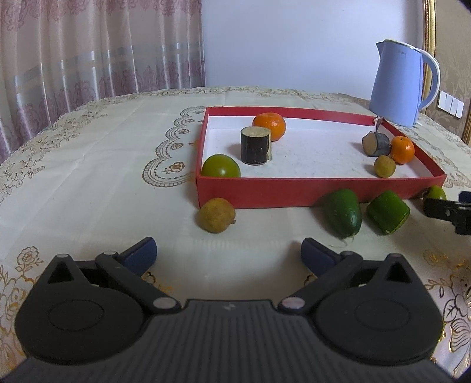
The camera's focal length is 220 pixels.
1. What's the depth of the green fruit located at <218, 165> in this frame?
186 mm.
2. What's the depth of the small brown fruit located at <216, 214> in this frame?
159 mm.
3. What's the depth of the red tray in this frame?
244 mm.
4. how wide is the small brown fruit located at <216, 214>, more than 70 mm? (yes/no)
No.
